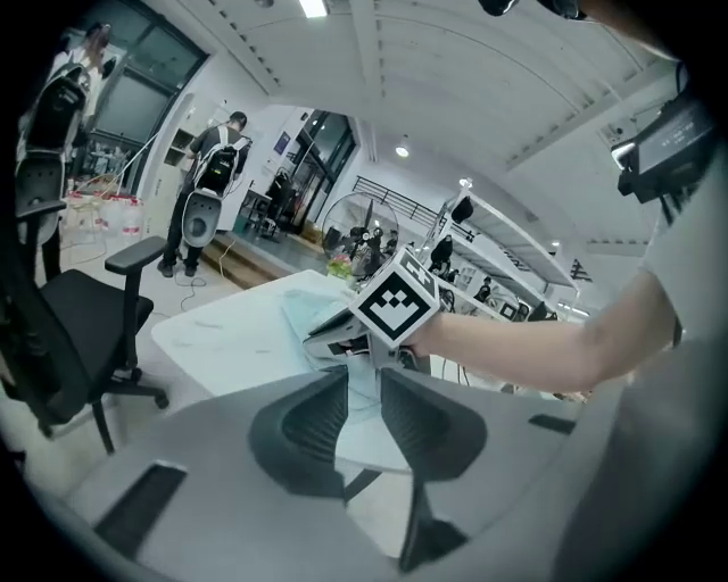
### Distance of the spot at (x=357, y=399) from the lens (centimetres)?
Around 23.4 cm.

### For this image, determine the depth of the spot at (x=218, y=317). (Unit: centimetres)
Around 23.2 cm.

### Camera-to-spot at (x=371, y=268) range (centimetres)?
Around 168.0 cm.

